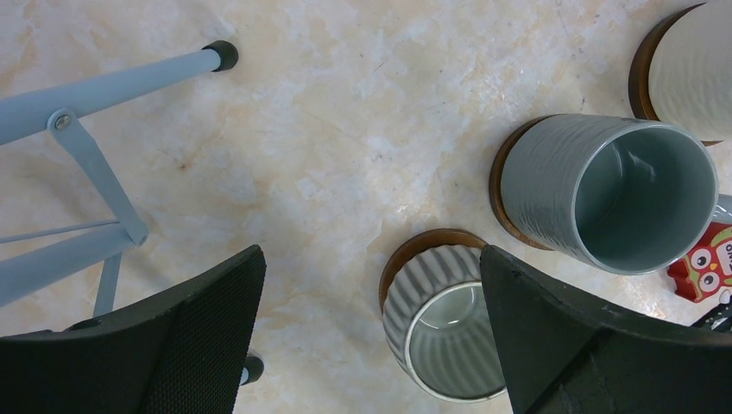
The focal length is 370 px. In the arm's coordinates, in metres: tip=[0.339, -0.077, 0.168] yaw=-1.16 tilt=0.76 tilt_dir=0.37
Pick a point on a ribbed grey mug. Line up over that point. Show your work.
Ribbed grey mug: pixel (608, 180)
Going straight down, the gripper lands at: (365, 210)
Gap right in the picture ≈ 0.193 m
Gap up in the picture ≈ 0.025 m
Picture right, in the arm's axes = (cos(yaw), sin(yaw)) = (cos(-1.16), sin(-1.16)) = (0.399, -0.917)
Picture up, in the arm's axes = (-sin(yaw), cos(yaw)) = (0.917, 0.399)
Move = gap right * picture right + gap up * picture up = 0.193 * (0.399, -0.917) + 0.025 * (0.917, 0.399) = (0.100, -0.167) m
New position = tip + move = (0.339, -0.077) + (0.100, -0.167) = (0.439, -0.244) m
Distance to move = sqrt(0.100^2 + (-0.167)^2) = 0.195 m
Lined up before moving (within 0.02 m)? 0.195 >= 0.02, so no
